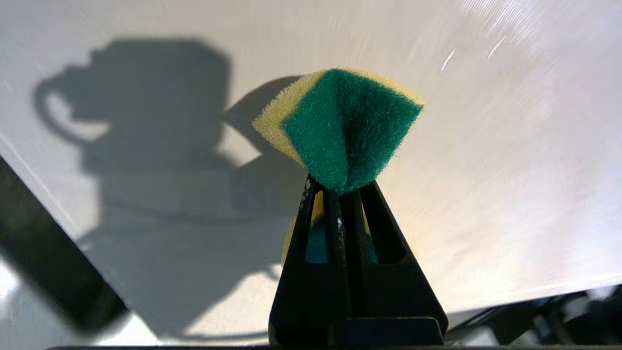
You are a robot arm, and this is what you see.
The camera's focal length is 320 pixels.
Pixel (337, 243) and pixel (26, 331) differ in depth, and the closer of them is pixel (337, 243).
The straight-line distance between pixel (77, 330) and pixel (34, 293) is 0.054 metres.
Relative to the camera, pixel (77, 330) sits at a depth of 0.315 metres.
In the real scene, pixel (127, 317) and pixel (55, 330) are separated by 0.061 metres, point to point.
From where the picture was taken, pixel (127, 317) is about 0.331 metres away.
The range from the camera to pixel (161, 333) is 0.334 metres.
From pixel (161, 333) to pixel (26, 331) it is 0.117 metres.
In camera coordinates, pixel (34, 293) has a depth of 0.301 metres.
